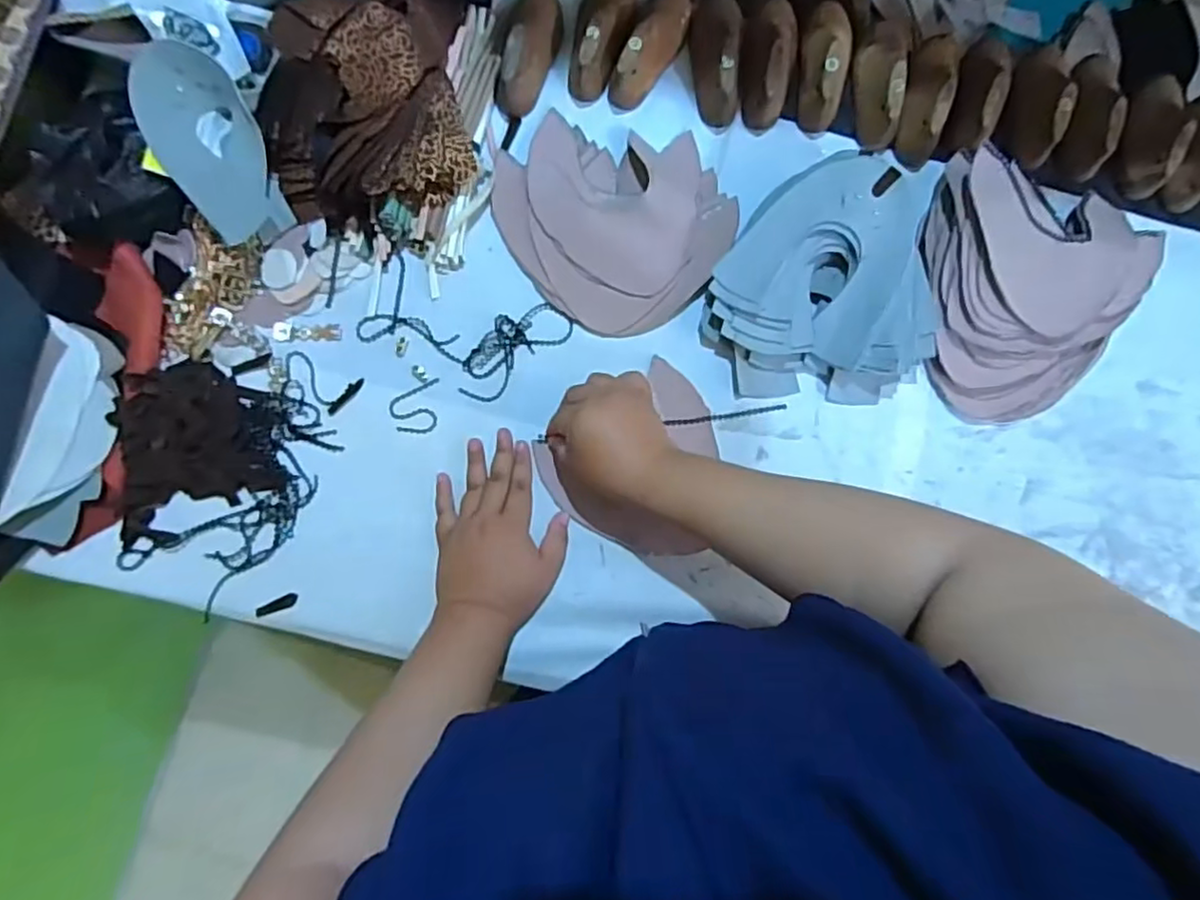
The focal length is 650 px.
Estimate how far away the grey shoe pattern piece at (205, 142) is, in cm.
55.5
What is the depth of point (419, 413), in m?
0.60
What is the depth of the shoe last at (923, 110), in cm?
64.3
